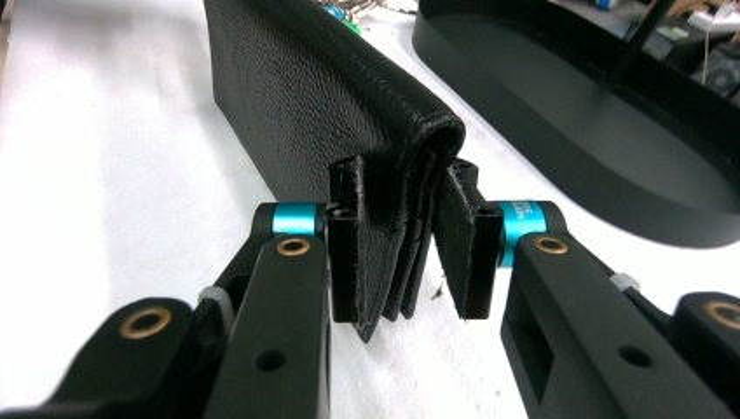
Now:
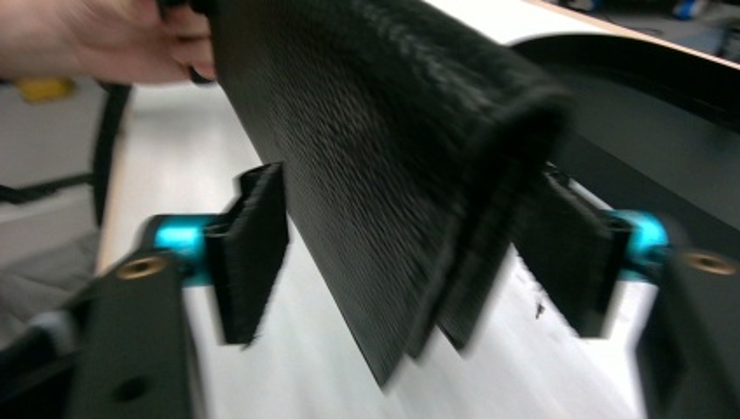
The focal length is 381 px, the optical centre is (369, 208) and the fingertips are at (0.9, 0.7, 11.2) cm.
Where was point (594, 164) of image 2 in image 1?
[499, 99]
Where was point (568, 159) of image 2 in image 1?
[479, 94]
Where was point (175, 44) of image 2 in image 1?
out of view
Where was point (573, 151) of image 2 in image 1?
[483, 85]
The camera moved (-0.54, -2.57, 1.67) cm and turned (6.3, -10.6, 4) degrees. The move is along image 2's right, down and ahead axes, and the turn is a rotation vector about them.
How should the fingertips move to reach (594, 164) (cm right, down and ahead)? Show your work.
Same point in image 1: (499, 99)
Lens distortion: small
With the camera's turn undone = (499, 99) rotated by (-6.3, 10.6, -4) degrees = (572, 124)
Parallax in y = 124 - 164 = -40 px
Pixels from centre = 124 - 208 = -84 px
Depth = (focal length * move down - pixels from centre * move ahead) / parallax = (381 * (-2.57) - (-84) * 1.67) / (-40) = (-979.17 - (-140.28)) / (-40) = -838.89 / (-40) = 21.0 cm
Right of the camera = (x - centre x) * depth / focal length = (594 - 369) * 21.0 / 381 = 12.4 cm
Down from the camera = (y - centre y) * depth / focal length = (164 - 208) * 21.0 / 381 = -2.4 cm
From the fingertips = (right, down, depth) - fingertips = (12.4, -2.4, 21.0) - (0.9, 0.7, 11.2) = (11.5, -3.1, 9.8) cm
Would closing now pinch that exact spot? no
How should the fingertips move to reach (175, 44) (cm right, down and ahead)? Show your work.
Same point in image 1: out of view, so can't triangulate
Estimated depth: about 25.0 cm
Right of the camera: about -12.9 cm
Down from the camera: about -10.9 cm
From the fingertips = (right, down, depth) - fingertips = (-12.9, -10.9, 25.0) - (0.9, 0.7, 11.2) = (-13.8, -11.6, 13.8) cm
Would closing now pinch that exact spot? no
